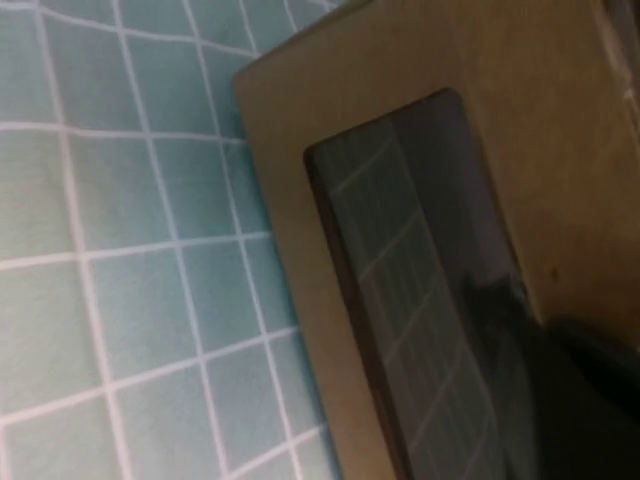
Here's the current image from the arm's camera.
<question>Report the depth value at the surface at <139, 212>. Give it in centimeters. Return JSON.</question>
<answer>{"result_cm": 25.1}</answer>
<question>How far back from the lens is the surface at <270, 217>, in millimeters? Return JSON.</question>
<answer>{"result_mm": 296}</answer>
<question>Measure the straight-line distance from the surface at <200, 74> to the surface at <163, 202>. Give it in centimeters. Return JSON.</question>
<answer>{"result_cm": 7.9}</answer>
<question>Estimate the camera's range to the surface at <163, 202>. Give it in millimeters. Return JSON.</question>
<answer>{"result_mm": 262}</answer>
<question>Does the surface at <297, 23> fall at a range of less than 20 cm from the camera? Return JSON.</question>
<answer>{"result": false}</answer>
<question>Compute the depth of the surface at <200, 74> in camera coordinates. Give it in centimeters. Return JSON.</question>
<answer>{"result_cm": 30.2}</answer>
